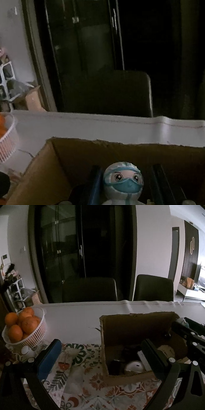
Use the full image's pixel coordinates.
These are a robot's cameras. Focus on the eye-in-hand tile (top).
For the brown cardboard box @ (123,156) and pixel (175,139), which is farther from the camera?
pixel (175,139)
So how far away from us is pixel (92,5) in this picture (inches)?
53.1
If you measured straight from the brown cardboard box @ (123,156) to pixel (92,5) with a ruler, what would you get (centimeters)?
141.3
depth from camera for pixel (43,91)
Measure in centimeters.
178.2
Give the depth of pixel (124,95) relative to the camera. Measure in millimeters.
624
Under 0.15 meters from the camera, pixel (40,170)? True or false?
false
